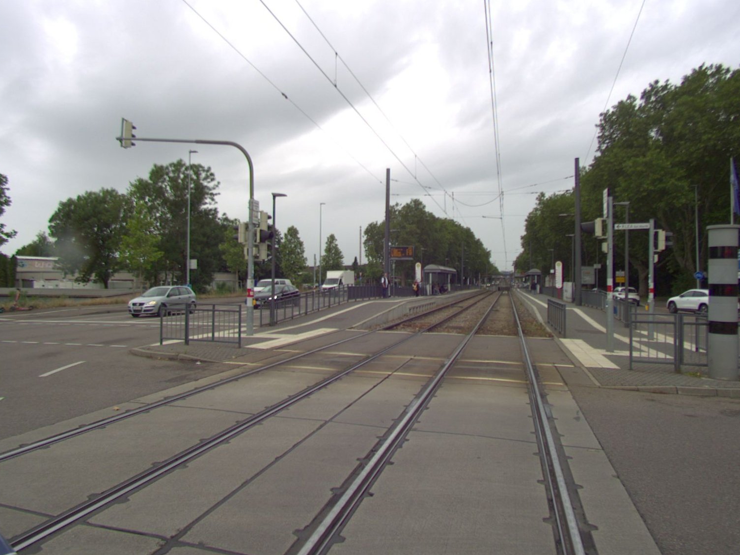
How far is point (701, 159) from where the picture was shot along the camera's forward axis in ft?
135

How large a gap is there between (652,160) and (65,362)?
139 feet

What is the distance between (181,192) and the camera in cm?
5819

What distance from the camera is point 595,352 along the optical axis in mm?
11339

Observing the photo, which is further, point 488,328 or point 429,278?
point 429,278

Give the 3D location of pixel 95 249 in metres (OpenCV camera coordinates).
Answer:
(-34.34, -3.41, 60.14)

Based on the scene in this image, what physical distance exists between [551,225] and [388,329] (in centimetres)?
5490

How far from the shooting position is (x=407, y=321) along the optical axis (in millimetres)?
22695

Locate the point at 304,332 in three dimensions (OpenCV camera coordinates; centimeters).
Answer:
(-201, 164, 1500)

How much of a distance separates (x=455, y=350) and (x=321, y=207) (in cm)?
5778

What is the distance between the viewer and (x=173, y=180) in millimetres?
61967

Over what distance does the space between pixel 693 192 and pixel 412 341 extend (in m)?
42.7

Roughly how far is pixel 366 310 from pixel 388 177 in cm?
1275

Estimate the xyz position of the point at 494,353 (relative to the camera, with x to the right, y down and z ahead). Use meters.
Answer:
(2.75, 1.65, 11.01)

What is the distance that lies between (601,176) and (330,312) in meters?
39.6

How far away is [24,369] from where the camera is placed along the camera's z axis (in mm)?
8556

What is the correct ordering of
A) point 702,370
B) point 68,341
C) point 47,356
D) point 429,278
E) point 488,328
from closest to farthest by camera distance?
point 702,370 < point 47,356 < point 68,341 < point 488,328 < point 429,278

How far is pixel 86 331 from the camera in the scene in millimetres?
16490

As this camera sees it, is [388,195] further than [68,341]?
Yes

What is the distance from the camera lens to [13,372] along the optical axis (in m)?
8.21

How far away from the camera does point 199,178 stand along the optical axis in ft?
203

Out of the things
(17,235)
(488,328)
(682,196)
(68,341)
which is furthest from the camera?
(682,196)

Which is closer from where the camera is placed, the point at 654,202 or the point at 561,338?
the point at 561,338
